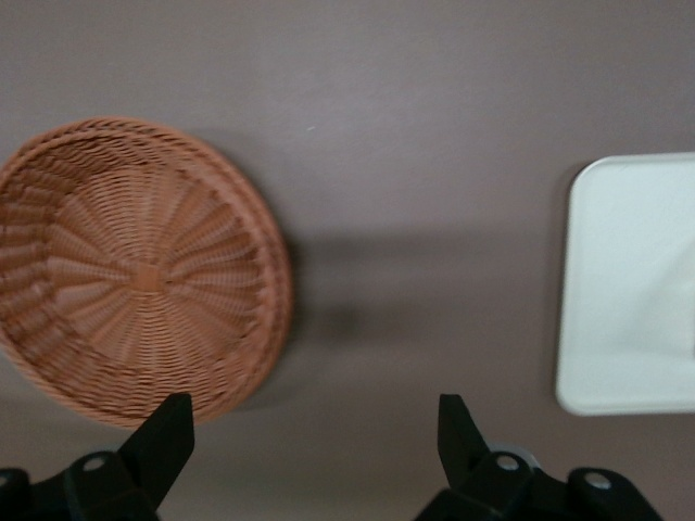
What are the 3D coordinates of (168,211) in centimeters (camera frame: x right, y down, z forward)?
(-17.6, -5.3, 40.6)

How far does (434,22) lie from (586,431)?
0.450m

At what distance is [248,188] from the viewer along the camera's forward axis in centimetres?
36.0

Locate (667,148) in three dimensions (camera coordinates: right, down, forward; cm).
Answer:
(29.8, -11.1, 39.3)

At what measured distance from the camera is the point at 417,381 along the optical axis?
0.453 m

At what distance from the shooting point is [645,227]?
0.408m

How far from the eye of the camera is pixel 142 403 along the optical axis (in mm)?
426

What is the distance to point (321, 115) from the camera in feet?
1.294

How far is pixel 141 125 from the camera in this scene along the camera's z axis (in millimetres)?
345

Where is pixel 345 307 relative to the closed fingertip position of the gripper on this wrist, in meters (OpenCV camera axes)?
(0.007, -0.009, 0.273)

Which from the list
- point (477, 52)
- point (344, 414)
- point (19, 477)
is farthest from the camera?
point (344, 414)

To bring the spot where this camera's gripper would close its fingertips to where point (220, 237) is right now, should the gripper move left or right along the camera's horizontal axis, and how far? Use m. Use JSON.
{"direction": "left", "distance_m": 0.114}

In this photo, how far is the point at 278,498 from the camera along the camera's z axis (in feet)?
1.613

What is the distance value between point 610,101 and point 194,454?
565 mm

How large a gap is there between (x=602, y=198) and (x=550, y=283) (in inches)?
3.75

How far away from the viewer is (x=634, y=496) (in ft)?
0.300

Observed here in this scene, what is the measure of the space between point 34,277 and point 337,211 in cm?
30.6

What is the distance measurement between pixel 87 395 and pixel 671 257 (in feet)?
1.958

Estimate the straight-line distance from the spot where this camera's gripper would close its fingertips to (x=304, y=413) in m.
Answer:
0.324

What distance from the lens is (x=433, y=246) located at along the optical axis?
1.379 ft

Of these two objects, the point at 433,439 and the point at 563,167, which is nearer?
the point at 563,167

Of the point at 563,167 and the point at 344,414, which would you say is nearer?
the point at 563,167

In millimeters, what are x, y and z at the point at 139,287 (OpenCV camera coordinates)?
(-214, 21, 425)

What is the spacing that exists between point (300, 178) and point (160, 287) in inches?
7.06

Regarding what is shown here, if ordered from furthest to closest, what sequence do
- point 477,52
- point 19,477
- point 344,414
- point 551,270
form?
point 344,414 → point 551,270 → point 477,52 → point 19,477

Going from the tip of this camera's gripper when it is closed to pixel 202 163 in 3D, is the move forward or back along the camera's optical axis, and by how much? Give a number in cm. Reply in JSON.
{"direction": "forward", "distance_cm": 19.3}

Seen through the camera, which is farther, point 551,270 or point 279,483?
point 279,483
